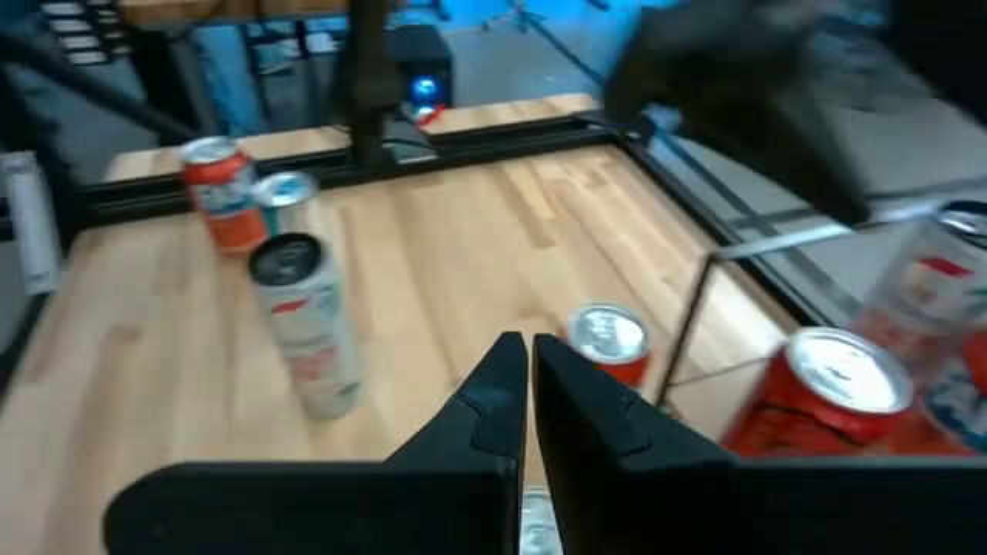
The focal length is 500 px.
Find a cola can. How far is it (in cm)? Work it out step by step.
Pixel: (293, 267)
Edge pixels: (274, 336), (346, 313)
Span in the image = √((346 - 274)² + (336 - 313)²) = 76 px
True span ≈ 5.1 cm
Depth = focal length × true span / span in the image = 500 × 5.1 / 76 = 33.6 cm
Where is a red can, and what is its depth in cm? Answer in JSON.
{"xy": [830, 398], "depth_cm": 24.3}
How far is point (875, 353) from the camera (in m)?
0.264
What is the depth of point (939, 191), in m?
2.159
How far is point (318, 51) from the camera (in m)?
3.090
